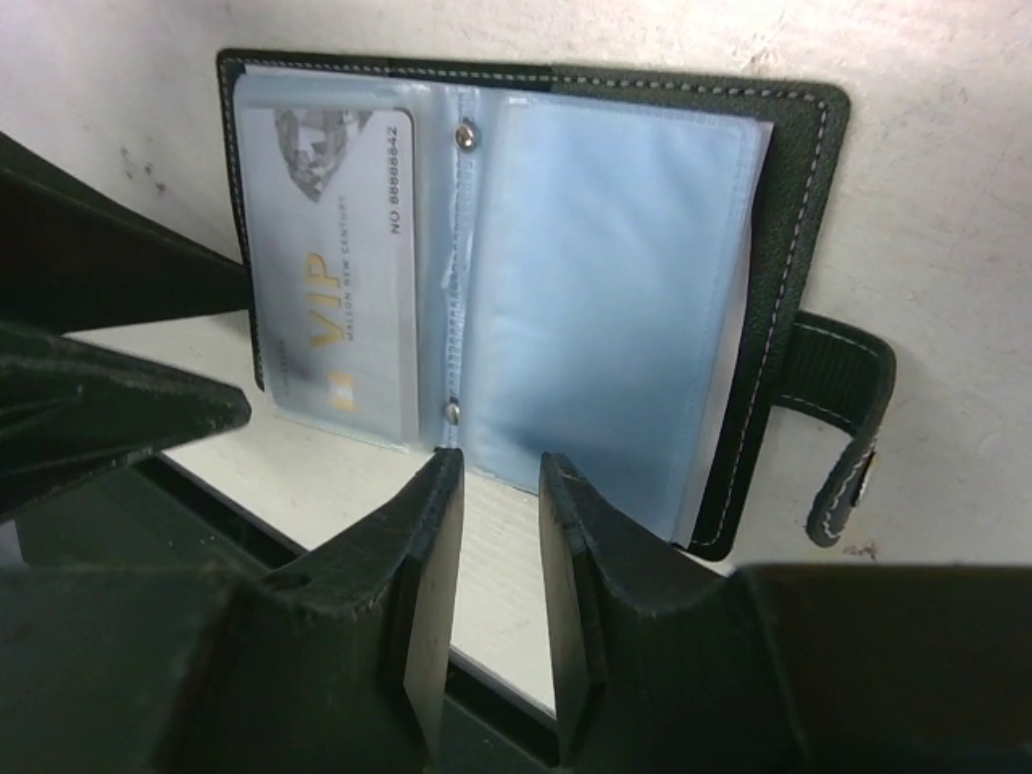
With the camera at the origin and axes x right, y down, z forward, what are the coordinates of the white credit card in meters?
(-0.048, -0.054, 0.161)
